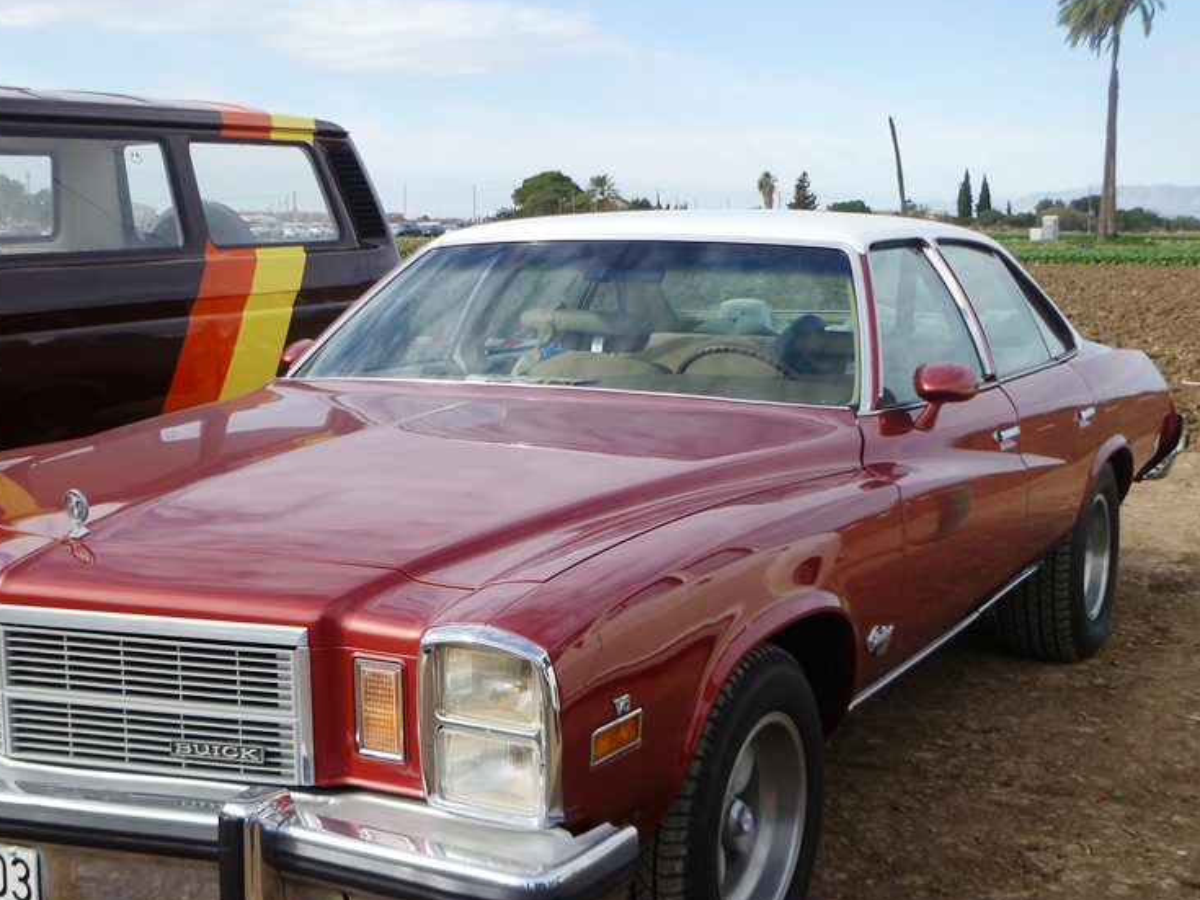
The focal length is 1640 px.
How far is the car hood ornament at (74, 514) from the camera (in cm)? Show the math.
Opposite edges: (71, 489), (81, 538)
True size ~ 8.0 cm
Apparent size = sqrt((81 - 71)**2 + (538 - 489)**2) = 50 px
Distance from the camera = focal length * true size / apparent size = 1640 * 8.0 / 50 = 262.4 cm
